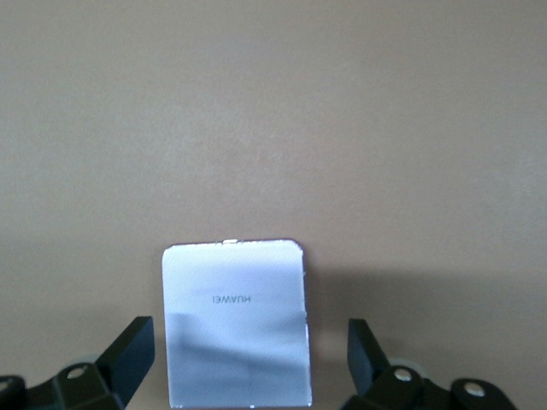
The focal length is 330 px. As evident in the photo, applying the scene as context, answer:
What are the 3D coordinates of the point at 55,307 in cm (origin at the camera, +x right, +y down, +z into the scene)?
(-12.9, 5.9, 19.2)

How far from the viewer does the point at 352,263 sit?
0.184m

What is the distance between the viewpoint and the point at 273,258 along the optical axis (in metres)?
0.169

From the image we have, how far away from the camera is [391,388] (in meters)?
0.099

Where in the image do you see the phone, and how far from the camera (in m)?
(235, 325), 0.168 m

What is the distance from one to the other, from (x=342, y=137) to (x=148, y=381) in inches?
7.00

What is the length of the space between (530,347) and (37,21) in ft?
1.119

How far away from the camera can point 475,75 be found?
186 mm

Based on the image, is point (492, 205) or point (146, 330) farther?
point (492, 205)

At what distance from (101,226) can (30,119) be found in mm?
79

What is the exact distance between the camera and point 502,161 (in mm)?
183

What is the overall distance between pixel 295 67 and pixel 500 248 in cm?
15.3

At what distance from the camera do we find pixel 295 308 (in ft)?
0.550

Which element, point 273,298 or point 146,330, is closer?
point 146,330

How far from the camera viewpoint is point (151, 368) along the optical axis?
0.187 m

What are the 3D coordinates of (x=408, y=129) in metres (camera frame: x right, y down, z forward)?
(0.075, -0.044, 0.186)

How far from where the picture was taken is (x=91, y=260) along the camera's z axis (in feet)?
0.629
